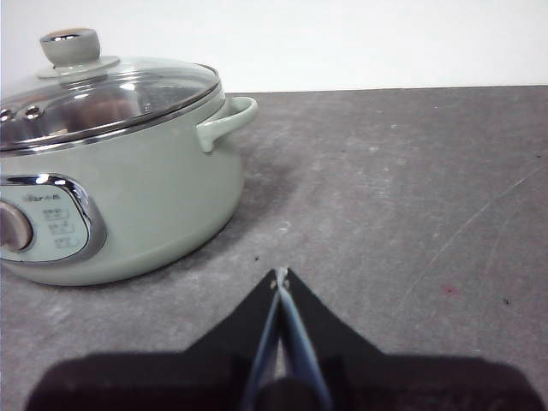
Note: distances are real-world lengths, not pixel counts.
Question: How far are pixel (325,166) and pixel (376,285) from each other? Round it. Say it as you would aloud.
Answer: Twenty-two centimetres.

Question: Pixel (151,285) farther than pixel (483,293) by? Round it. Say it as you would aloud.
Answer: Five centimetres.

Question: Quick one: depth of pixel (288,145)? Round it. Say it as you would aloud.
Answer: Fifty-seven centimetres.

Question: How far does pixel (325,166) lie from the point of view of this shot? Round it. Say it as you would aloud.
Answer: Forty-nine centimetres.

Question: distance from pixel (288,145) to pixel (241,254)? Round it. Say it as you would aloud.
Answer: Twenty-six centimetres.

